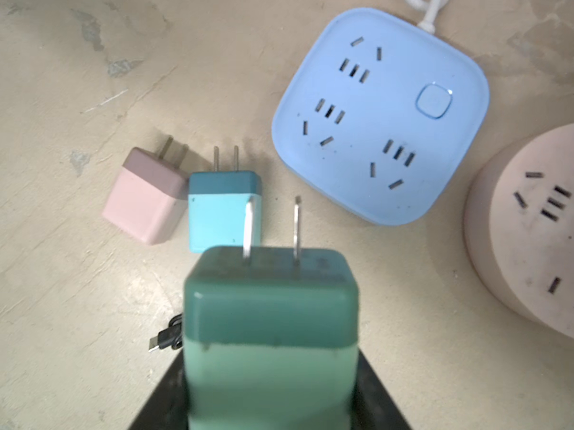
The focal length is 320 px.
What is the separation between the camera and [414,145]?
170mm

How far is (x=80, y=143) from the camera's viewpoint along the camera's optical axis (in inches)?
8.72

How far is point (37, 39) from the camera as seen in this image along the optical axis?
22.7 centimetres

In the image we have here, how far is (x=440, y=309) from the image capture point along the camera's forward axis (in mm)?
197

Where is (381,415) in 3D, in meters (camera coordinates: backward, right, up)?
(-0.072, 0.019, -0.039)

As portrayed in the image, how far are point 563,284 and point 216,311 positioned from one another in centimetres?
17.3

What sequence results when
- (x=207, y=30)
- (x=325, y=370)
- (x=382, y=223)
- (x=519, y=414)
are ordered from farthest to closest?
(x=207, y=30) → (x=519, y=414) → (x=382, y=223) → (x=325, y=370)

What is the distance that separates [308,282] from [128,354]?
19.2 cm

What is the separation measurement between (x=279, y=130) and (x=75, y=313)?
182 millimetres

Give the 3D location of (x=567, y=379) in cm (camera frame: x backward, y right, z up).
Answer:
(-19.1, 15.1, -8.2)

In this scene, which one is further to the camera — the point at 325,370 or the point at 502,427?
the point at 502,427

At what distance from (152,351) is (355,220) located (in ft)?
0.472

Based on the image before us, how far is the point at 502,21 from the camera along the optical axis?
0.196 meters

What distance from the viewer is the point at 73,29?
0.736ft

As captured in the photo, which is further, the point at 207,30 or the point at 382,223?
the point at 207,30

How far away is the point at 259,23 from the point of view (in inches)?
8.29

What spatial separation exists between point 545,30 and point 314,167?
0.162 metres

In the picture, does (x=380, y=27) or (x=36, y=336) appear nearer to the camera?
(x=380, y=27)

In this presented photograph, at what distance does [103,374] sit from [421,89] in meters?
0.255

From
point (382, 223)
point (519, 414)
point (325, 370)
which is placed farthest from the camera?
point (519, 414)

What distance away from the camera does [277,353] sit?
7.4 cm

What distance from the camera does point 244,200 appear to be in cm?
18.2

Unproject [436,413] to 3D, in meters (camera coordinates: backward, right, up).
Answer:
(-0.197, 0.083, -0.104)
